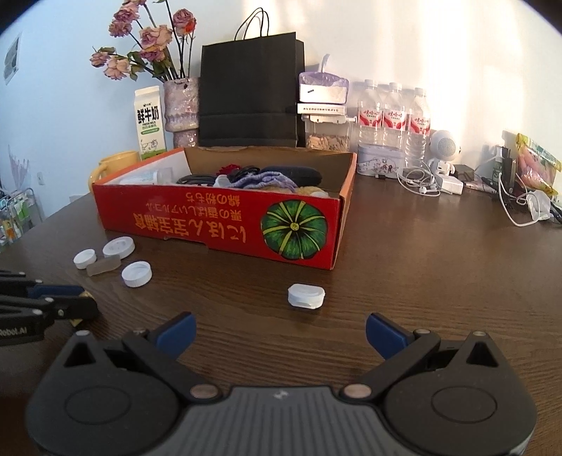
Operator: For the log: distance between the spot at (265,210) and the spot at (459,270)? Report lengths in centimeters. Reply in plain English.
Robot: Around 22 centimetres.
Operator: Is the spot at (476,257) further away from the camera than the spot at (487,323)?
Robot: Yes.
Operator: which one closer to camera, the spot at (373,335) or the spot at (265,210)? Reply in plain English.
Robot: The spot at (373,335) is nearer the lens.
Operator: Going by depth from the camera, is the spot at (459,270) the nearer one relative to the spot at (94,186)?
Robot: Yes.
